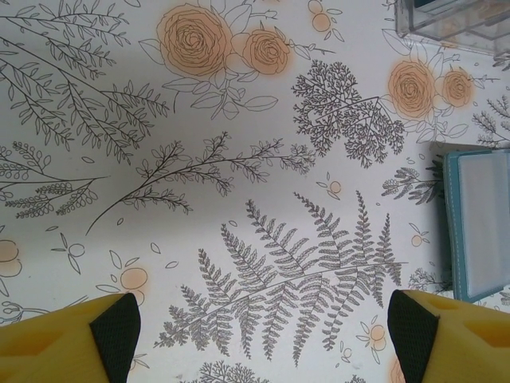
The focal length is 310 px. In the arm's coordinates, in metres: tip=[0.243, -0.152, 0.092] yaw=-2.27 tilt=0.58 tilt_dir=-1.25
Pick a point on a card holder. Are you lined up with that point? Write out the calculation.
Card holder: at (476, 175)
Where the gripper would land: (214, 260)
Gap right in the picture ≈ 0.182 m
Gap up in the picture ≈ 0.047 m
Picture right, in the arm's axes = (cos(yaw), sin(yaw)) = (cos(-2.27), sin(-2.27)) = (-0.644, -0.765)
Picture up, in the arm's axes = (-sin(yaw), cos(yaw)) = (0.765, -0.644)
Move = gap right × picture right + gap up × picture up = 0.182 × (-0.644, -0.765) + 0.047 × (0.765, -0.644) = (-0.081, -0.169) m
Goal = tip + move = (0.243, -0.152) + (-0.081, -0.169) = (0.162, -0.321) m
Length of the move = √((-0.081)² + (-0.169)²) = 0.187 m
Lined up (within 0.02 m)? 0.187 ≥ 0.02, so no
